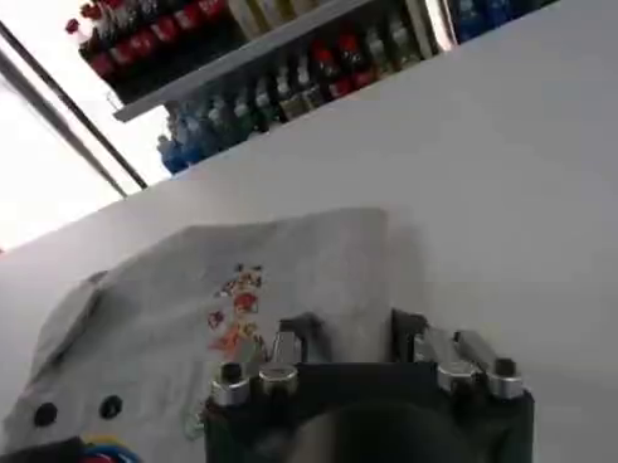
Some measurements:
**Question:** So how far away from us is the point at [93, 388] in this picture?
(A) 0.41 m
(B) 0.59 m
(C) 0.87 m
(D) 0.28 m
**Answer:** D

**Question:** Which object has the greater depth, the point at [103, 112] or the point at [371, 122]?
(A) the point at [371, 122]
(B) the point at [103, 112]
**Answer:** B

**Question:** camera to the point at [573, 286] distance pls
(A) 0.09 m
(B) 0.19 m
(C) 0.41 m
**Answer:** B

